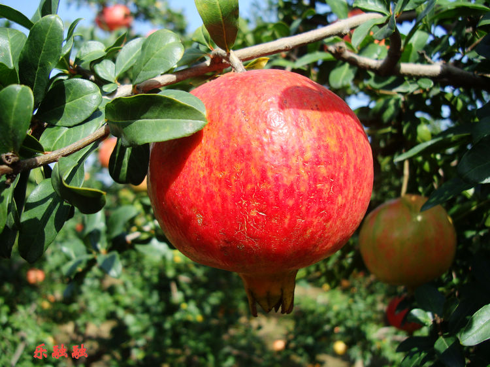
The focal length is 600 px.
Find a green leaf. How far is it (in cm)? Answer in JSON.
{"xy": [155, 117], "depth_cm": 23.6}
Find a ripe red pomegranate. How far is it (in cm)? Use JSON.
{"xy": [263, 181], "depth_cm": 24.0}
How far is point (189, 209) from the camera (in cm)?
25.1
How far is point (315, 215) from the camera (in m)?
0.247
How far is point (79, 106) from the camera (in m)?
0.265
